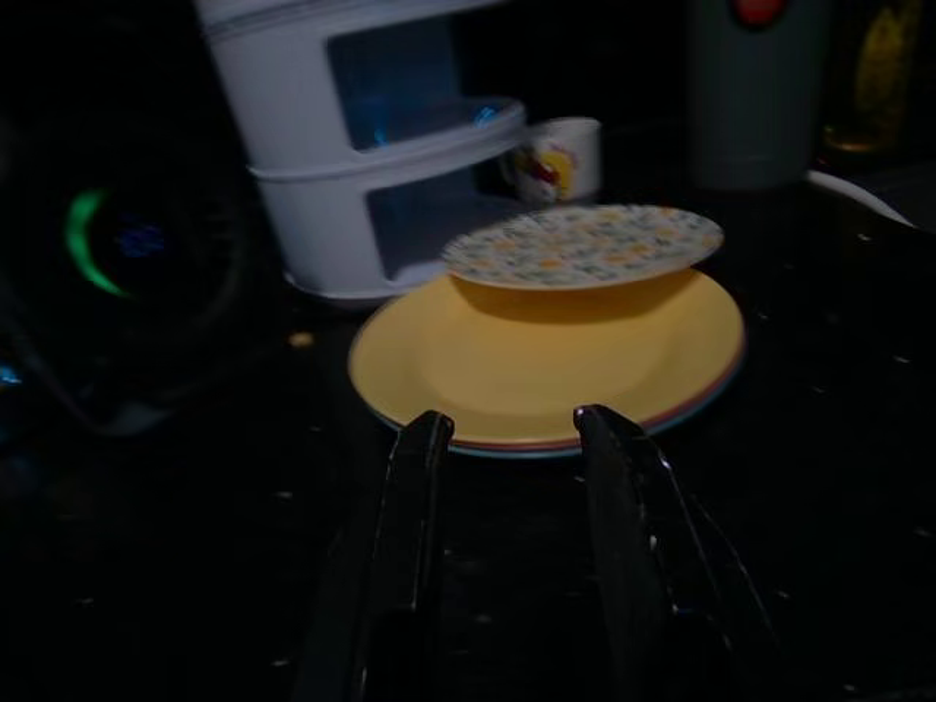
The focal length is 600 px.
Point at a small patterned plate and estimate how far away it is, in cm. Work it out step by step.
Pixel: (566, 247)
Edge pixels: (443, 252), (719, 243)
Size in the image = √((719 − 443)² + (252 − 243)²) = 276 px
True size ≈ 19.0 cm
Depth = focal length × true size ÷ size in the image = 600 × 19.0 ÷ 276 = 41.3 cm
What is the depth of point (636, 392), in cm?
28.9
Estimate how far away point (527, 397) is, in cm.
31.3
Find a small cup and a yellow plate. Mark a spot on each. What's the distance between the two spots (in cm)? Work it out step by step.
Small cup: pixel (557, 167), depth ≈ 54.2 cm
Yellow plate: pixel (499, 359), depth ≈ 35.2 cm
Offset across the image ≈ 18.1 cm
Depth offset = 54.2 − 35.2 = 19.0 cm
Distance = √(offset across the image² + depth offset²) = √(18.1² + 19.0²) = 26.2 cm
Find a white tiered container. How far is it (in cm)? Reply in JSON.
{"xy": [366, 139], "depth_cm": 44.3}
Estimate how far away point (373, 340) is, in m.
0.373
